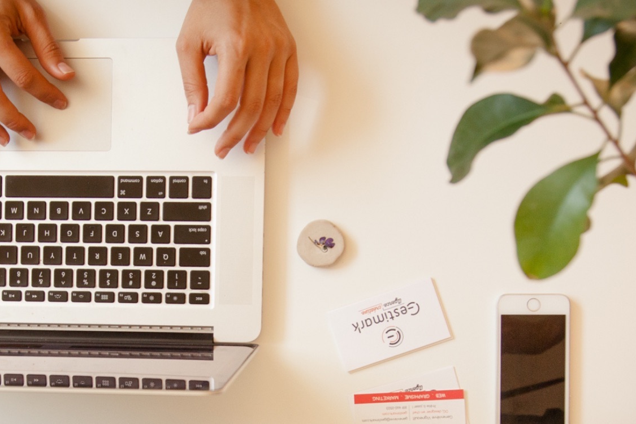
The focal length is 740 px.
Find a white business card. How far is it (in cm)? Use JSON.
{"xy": [388, 324], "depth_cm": 60.9}
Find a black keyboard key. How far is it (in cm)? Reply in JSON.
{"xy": [60, 186], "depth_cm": 60.5}
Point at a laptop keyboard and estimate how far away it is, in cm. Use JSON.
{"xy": [49, 239], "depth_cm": 60.6}
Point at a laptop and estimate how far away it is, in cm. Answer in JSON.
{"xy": [39, 237], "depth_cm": 60.7}
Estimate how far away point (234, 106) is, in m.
0.56
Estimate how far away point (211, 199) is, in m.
0.60
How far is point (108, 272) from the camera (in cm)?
60.4
